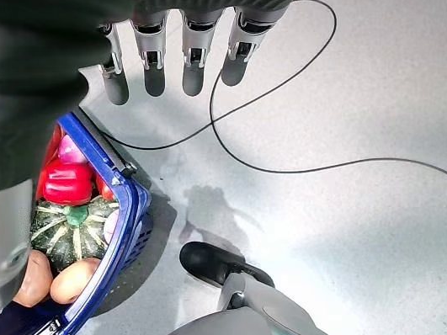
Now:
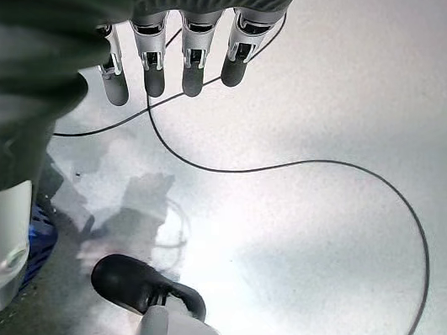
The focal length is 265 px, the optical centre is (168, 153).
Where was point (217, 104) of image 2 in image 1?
[273, 113]
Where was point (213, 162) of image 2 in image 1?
[273, 165]
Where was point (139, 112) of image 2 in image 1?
[205, 126]
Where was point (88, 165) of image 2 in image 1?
[169, 171]
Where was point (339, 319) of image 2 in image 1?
[404, 303]
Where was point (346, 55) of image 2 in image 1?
[403, 55]
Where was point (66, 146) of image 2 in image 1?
[150, 158]
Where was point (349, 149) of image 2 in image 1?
[410, 145]
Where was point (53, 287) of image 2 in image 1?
[149, 266]
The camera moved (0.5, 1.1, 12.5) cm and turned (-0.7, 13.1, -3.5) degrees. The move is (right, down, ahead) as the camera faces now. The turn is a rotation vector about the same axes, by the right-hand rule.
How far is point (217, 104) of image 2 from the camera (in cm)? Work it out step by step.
Same point in image 1: (273, 113)
Lens distortion: small
With the camera's turn undone = (273, 113) rotated by (0.7, -13.1, 3.5) degrees = (210, 117)
Shift in y = 117 − 104 = 13 px
Pixels from centre = 117 − 153 = -36 px
Depth = (focal length × move down − pixels from centre × move ahead) / shift = (265 × 1.1 − (-36) × 12.5) / 13 = (291.5 − (-450)) / 13 = 741.5 / 13 = 57.0 cm
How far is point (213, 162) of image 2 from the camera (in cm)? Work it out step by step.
Same point in image 1: (273, 165)
Lens distortion: small
With the camera's turn undone = (273, 165) rotated by (0.7, -13.1, 3.5) degrees = (207, 165)
Shift in x = 207 − 213 = -6 px, too small to triangulate
Depth by eye ≈ 54.3 cm
